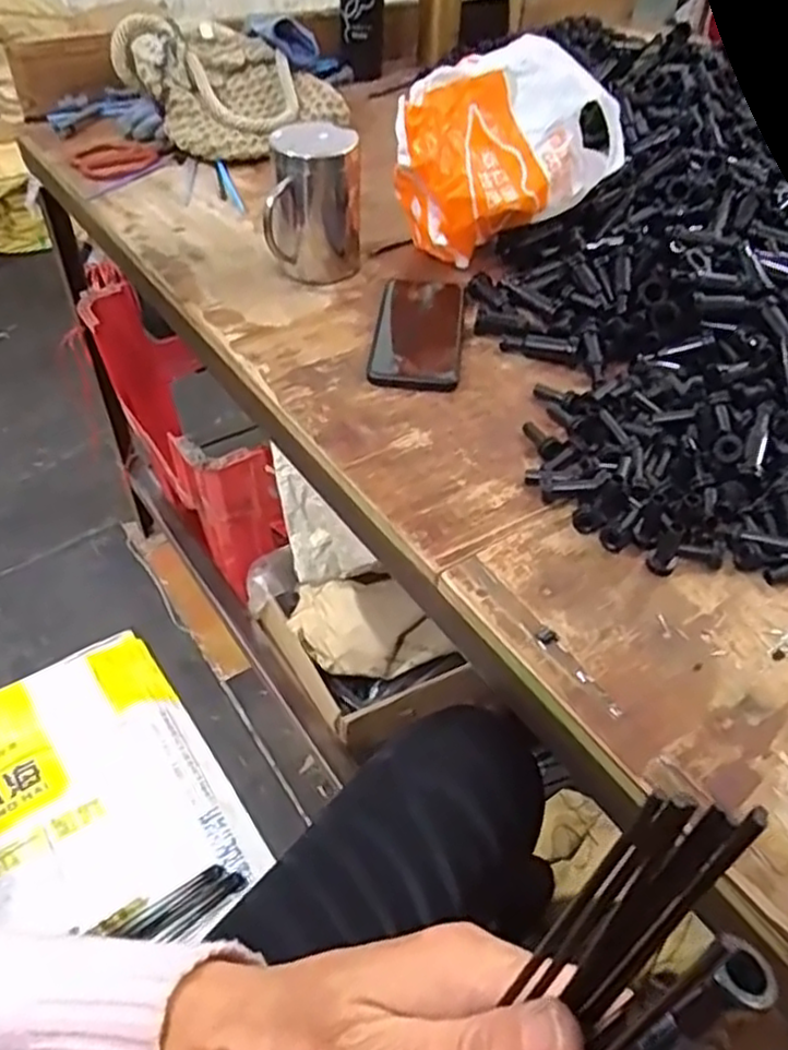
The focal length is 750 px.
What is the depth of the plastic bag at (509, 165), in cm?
70.1
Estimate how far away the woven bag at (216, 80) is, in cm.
92.6
